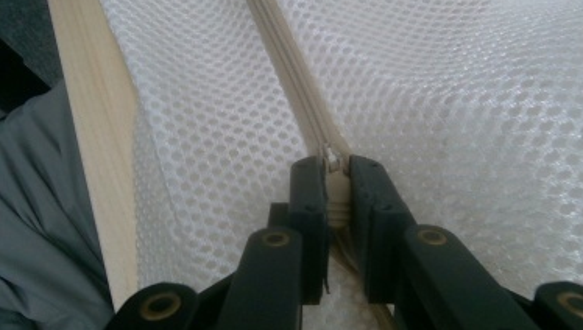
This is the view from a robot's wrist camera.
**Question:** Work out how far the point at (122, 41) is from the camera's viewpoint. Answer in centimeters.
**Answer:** 14.8

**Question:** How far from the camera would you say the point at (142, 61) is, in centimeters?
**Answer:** 14.2

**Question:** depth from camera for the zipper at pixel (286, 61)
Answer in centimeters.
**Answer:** 11.9

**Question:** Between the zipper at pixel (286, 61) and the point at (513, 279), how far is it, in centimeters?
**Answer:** 9.7

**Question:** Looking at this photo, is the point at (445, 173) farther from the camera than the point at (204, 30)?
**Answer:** nope

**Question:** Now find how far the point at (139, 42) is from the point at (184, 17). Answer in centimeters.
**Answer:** 2.3

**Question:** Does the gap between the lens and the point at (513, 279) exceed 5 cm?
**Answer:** yep

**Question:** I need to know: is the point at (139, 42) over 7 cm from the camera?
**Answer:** yep

